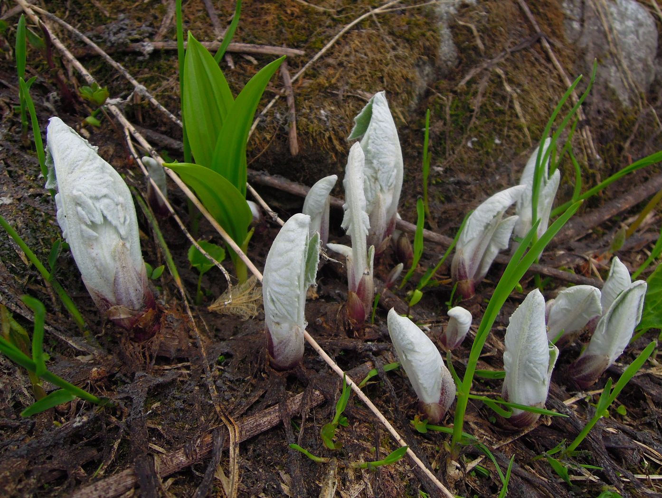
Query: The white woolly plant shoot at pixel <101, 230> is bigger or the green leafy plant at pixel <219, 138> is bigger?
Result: The green leafy plant.
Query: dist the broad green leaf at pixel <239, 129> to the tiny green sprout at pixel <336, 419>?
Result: 5.4 inches.
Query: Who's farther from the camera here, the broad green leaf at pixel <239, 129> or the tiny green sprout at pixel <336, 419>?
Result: The broad green leaf.
